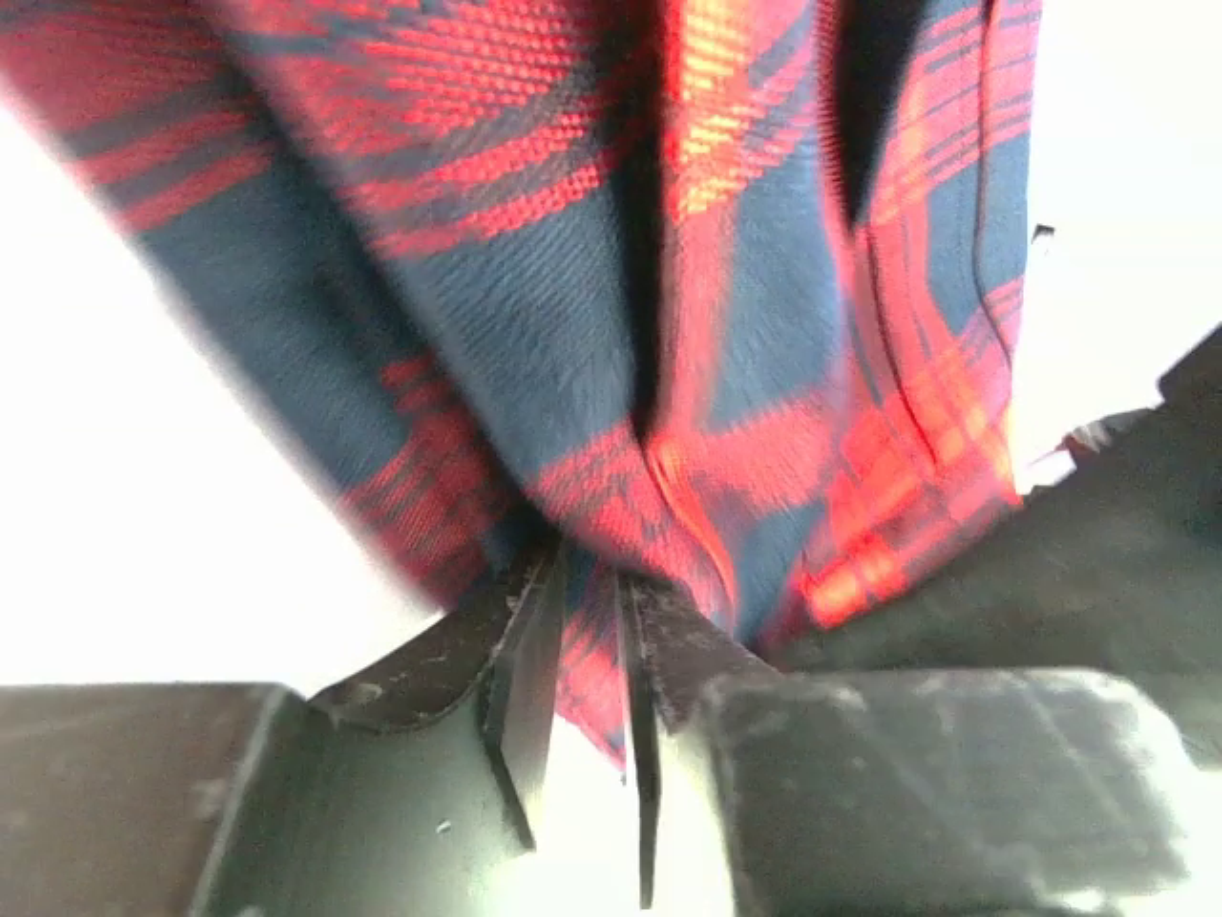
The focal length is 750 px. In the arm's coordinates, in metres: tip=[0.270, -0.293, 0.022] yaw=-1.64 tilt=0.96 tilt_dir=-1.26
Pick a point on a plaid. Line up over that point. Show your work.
Plaid: at (631, 276)
Spot straight below the gripper: (587, 550)
Gap right in the picture ≈ 0.010 m
Gap up in the picture ≈ 0.054 m
Picture right, in the arm's axes = (cos(yaw), sin(yaw)) = (cos(-1.64), sin(-1.64)) = (-0.069, -0.998)
Picture up, in the arm's axes = (-sin(yaw), cos(yaw)) = (0.998, -0.069)
Move = gap right · picture right + gap up · picture up = 0.010 · (-0.069, -0.998) + 0.054 · (0.998, -0.069) = (0.053, -0.014) m
Goal = tip + move = (0.270, -0.293) + (0.053, -0.014) = (0.323, -0.307) m
Length of the move = √(0.053² + (-0.014)²) = 0.055 m
Lined up before moving (within 0.02 m)? 0.055 ≥ 0.02, so no
